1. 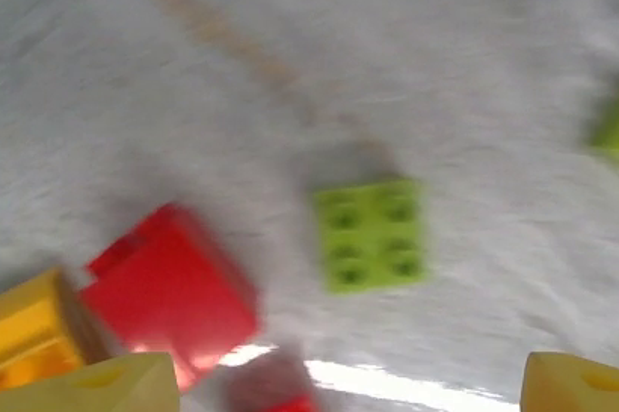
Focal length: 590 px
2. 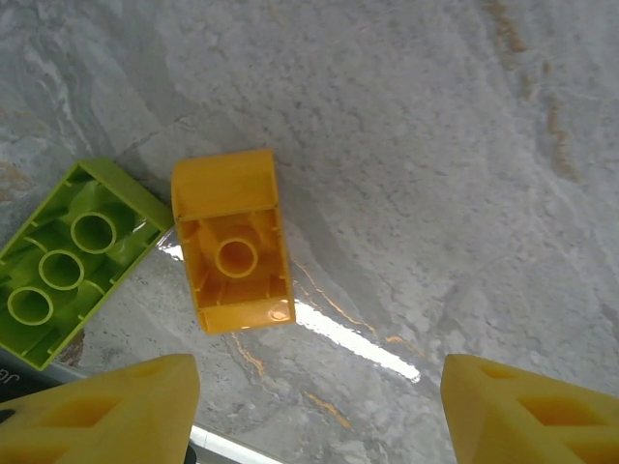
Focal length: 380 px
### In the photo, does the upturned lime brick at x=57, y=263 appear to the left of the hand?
Yes

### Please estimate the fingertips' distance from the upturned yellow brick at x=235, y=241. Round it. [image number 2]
Approx. 5 cm

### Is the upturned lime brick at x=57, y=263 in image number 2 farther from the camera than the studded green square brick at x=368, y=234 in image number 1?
No

